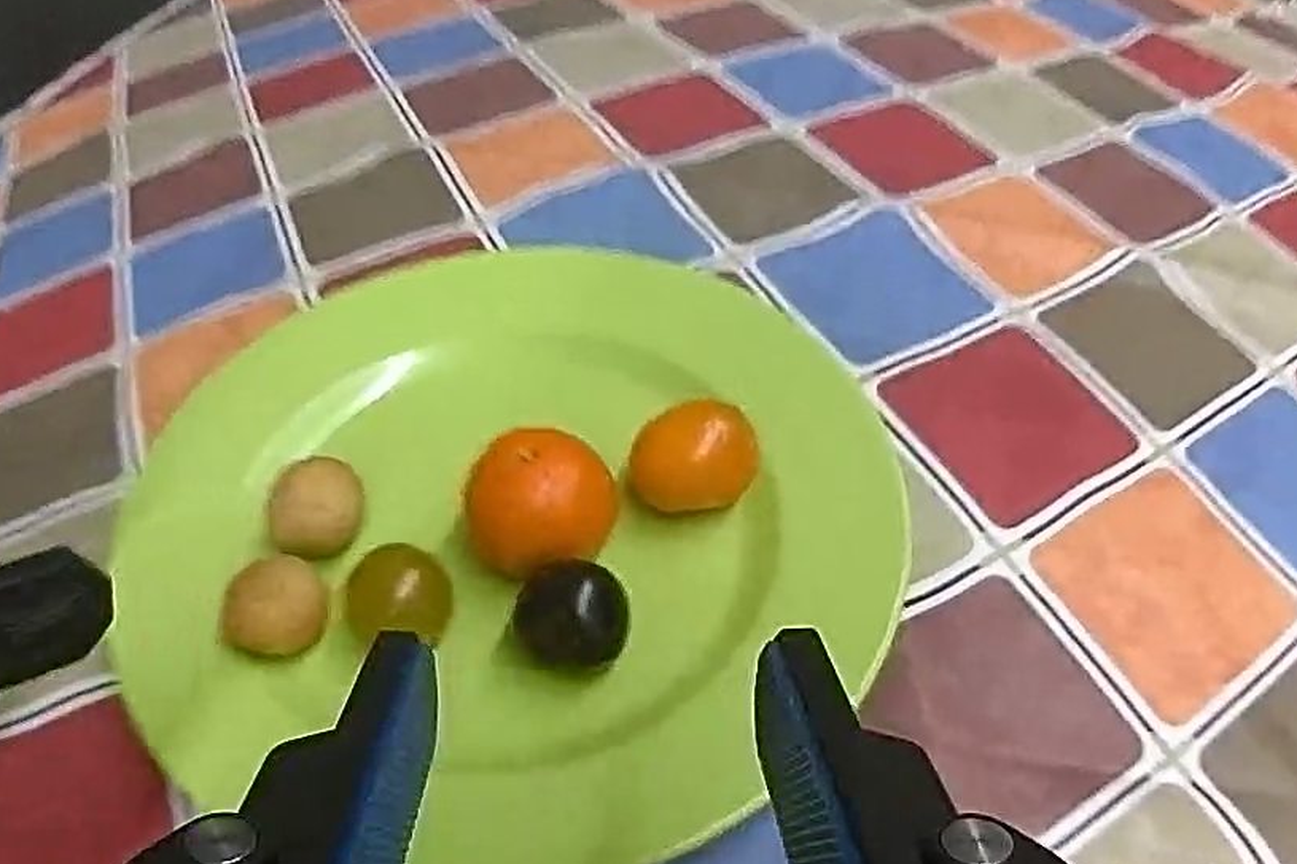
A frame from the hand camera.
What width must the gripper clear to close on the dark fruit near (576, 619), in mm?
27 millimeters
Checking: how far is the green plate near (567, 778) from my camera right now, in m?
0.206 meters
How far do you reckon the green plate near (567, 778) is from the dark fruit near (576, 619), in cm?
3.7 centimeters
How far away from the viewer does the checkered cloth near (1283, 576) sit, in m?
0.235 meters
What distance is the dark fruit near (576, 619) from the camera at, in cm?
22.3 centimeters
